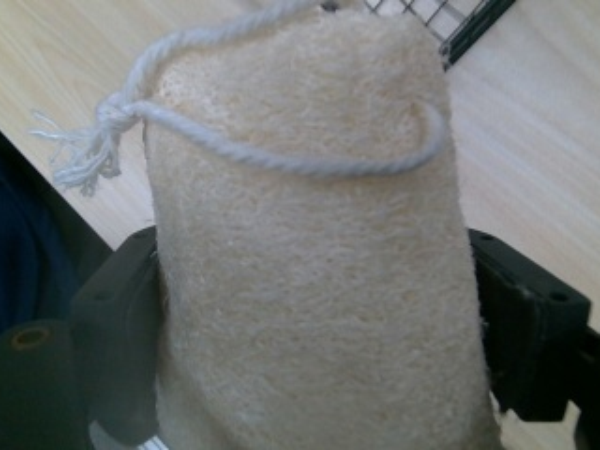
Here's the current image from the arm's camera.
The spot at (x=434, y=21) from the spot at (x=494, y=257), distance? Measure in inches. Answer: 6.5
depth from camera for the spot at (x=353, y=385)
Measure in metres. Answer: 0.065
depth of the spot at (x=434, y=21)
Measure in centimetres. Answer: 20.5
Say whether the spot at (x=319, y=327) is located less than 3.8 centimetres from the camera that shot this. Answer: No.
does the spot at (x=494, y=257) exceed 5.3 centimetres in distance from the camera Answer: Yes.
